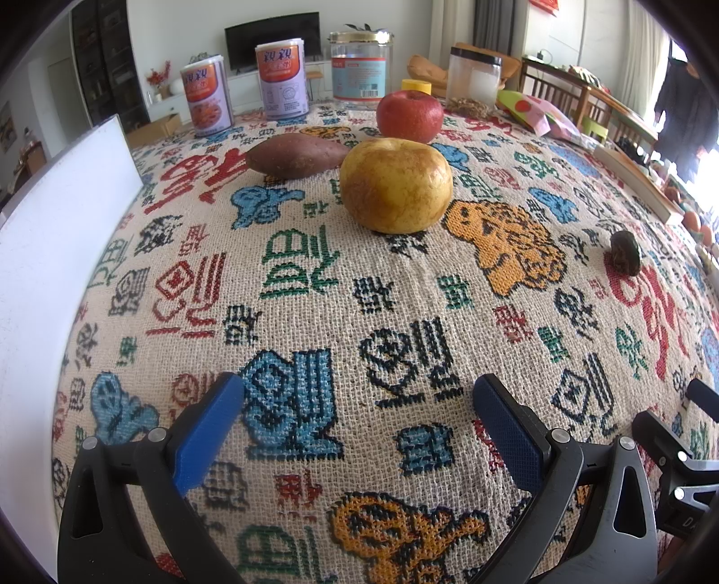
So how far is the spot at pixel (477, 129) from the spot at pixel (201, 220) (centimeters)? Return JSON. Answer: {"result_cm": 35.3}
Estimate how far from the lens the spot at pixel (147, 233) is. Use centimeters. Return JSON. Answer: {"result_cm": 17.7}
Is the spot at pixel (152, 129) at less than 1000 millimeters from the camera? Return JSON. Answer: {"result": false}
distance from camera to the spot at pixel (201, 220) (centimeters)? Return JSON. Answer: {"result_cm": 18.1}
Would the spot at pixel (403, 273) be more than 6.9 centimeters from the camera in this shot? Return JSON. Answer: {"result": true}
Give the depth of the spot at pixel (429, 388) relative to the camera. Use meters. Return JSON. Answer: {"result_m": 0.108}
